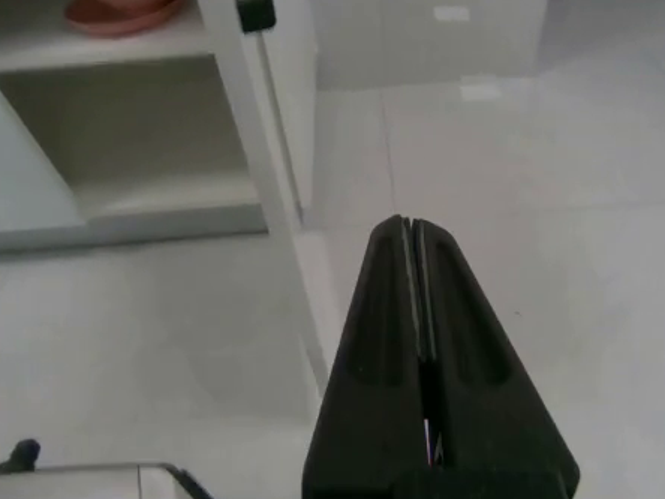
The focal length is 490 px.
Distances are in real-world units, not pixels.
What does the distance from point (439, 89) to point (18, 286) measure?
1.039 m

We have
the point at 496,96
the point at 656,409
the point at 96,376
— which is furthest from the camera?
the point at 496,96

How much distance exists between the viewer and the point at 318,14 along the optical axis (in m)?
1.183

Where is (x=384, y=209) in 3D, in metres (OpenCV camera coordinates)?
(0.107, -0.081, 0.984)

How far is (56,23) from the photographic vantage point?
30.51 inches

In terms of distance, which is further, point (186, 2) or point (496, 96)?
point (496, 96)

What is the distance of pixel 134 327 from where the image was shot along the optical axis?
2.918ft

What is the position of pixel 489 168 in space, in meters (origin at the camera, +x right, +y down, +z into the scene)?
(0.339, -0.174, 1.026)

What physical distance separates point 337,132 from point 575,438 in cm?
82.3

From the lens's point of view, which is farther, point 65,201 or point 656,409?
point 65,201

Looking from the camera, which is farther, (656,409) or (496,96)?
(496,96)

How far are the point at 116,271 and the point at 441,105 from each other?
823mm

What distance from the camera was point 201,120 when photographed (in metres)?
1.049

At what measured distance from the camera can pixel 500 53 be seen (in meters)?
1.247

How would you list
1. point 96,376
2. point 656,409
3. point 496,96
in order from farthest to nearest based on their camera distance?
point 496,96
point 96,376
point 656,409

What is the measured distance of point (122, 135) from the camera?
104.8 cm

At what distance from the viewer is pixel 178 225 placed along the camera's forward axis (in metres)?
0.995

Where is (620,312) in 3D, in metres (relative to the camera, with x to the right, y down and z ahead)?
(0.475, 0.104, 0.760)

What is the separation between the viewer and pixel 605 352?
0.720 meters

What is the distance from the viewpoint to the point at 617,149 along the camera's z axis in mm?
1008

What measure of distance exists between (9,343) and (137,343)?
0.785ft

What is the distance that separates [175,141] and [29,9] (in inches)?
12.15

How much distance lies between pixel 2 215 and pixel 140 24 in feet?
1.456
